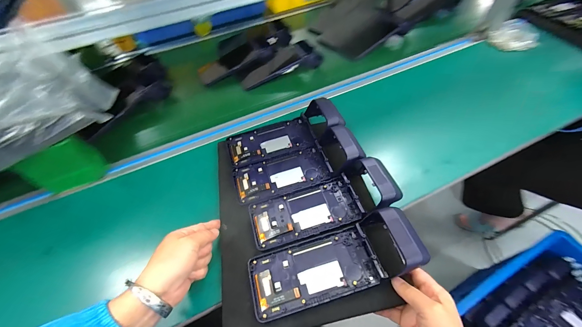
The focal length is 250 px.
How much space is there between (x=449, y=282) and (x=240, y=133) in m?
1.188

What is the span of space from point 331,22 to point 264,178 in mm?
799

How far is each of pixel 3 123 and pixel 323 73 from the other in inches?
23.32

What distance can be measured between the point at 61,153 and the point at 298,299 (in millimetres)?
509

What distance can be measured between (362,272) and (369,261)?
18 millimetres

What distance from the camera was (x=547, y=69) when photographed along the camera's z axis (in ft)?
2.001

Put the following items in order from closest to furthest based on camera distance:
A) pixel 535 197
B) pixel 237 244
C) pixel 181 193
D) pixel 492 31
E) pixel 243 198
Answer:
1. pixel 237 244
2. pixel 243 198
3. pixel 181 193
4. pixel 492 31
5. pixel 535 197

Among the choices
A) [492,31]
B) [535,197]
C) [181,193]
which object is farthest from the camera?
[535,197]

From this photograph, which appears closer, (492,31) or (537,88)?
(537,88)

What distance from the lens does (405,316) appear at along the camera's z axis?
318 mm

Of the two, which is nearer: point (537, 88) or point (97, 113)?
point (97, 113)

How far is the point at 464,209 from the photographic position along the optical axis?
108.4cm

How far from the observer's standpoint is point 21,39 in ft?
1.205

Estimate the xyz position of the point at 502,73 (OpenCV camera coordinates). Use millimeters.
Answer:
(545, -231, 636)

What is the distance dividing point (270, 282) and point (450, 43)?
0.777 meters

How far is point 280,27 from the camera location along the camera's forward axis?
765 millimetres

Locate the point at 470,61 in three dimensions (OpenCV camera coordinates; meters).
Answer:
(0.482, -0.275, 0.663)

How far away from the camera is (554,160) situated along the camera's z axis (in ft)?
2.405

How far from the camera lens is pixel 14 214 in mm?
436

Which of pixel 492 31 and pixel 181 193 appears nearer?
pixel 181 193

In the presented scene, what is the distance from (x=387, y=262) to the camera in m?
0.346

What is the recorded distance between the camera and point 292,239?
35.8 cm

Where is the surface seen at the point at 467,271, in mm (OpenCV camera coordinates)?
(775, 474, 1088)
